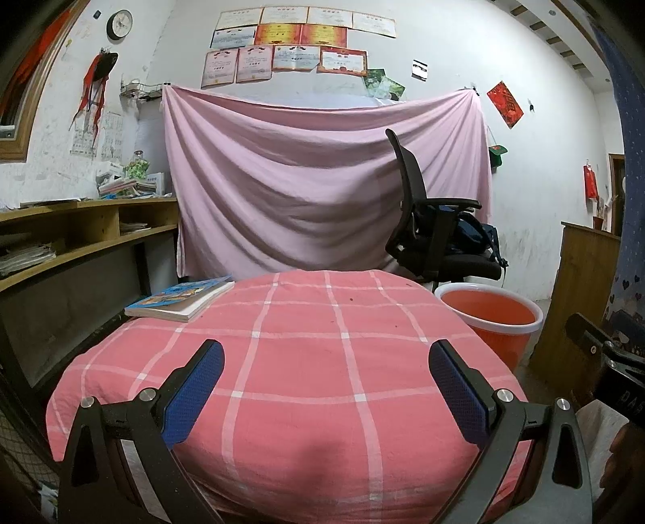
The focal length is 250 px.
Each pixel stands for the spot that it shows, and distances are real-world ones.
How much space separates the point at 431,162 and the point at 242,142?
1.014 metres

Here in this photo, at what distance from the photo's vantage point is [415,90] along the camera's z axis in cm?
110.6

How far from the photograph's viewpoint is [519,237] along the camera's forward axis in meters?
1.435

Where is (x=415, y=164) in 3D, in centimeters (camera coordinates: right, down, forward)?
(46.2, -54.0, 110.0)

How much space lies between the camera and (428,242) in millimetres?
819

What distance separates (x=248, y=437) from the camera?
0.483 ft

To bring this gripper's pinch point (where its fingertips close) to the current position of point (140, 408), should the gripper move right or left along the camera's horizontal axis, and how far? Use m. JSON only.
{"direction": "left", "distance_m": 0.059}

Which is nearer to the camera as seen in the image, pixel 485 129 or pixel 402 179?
pixel 402 179

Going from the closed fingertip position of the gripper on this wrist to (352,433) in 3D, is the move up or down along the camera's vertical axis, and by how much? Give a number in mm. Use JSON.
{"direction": "down", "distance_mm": 86}

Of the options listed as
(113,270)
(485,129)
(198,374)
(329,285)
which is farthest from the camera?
(485,129)

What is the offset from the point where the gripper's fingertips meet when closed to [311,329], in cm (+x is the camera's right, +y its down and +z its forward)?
(-1.5, 3.7, 17.4)

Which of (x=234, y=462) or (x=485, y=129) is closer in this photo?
(x=234, y=462)

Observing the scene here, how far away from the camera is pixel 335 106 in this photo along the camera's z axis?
3.625 feet

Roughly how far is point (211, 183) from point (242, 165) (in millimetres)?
169

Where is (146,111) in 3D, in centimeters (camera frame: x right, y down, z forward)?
(-105.5, -95.7, 95.3)

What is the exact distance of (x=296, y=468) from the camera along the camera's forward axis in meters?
0.127

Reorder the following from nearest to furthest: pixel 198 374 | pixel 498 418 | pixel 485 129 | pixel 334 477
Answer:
pixel 498 418 → pixel 198 374 → pixel 334 477 → pixel 485 129

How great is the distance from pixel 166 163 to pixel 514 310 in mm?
1596

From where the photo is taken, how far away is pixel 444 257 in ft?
2.611

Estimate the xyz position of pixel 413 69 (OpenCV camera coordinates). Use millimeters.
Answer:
(550, -1240, 1063)

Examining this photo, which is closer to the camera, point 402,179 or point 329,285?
point 329,285

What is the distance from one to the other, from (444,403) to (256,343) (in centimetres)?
21.0

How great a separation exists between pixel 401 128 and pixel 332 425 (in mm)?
1383

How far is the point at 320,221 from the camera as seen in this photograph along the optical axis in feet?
3.951

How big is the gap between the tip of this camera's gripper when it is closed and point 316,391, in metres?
0.102

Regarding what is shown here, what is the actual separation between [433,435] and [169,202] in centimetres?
129.0

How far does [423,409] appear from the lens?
17.4 centimetres
